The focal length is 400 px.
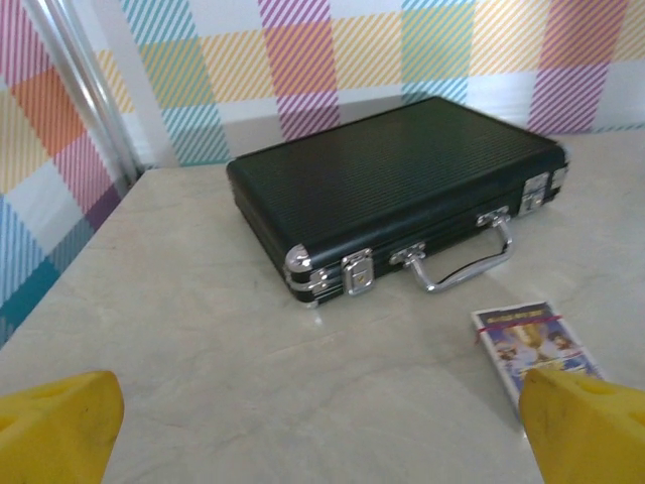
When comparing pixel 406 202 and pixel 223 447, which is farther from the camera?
pixel 406 202

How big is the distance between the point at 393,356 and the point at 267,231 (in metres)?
0.147

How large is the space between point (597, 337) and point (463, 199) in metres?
0.143

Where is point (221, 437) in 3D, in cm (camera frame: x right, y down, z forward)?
(-6.4, 12.9, 26.3)

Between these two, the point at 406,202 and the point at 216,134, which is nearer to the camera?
the point at 406,202

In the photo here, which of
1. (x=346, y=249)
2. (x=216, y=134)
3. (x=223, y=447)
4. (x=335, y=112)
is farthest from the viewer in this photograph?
(x=216, y=134)

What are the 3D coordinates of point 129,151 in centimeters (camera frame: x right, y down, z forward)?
(-29.6, -14.5, 62.2)

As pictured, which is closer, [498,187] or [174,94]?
[498,187]

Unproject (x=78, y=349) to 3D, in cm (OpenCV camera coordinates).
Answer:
(-20.7, 9.2, 34.0)

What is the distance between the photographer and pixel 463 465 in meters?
0.231

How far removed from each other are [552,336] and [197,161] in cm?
54.2

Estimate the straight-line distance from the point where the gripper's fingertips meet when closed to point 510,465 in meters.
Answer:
0.199

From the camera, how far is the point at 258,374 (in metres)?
0.298

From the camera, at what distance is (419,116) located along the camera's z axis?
469 millimetres

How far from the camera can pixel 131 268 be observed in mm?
420

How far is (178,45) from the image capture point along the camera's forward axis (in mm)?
525

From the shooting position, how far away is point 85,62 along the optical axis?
0.534 metres

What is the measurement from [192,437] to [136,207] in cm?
34.9

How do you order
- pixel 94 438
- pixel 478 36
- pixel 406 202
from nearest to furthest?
pixel 94 438
pixel 406 202
pixel 478 36

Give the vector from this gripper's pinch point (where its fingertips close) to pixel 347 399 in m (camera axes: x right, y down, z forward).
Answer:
(0.020, 0.073, 0.180)

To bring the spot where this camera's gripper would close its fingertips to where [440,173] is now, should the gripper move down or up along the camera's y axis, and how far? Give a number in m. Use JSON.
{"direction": "up", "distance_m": 0.099}

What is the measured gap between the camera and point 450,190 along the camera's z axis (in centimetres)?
34.3

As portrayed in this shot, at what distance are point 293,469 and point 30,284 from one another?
0.396 m

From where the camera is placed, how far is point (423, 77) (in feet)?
1.721

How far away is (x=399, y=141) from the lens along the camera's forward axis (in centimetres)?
42.6

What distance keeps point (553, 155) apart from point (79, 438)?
416 mm

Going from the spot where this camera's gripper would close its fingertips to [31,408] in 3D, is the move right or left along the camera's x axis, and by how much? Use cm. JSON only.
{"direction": "left", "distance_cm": 5.4}
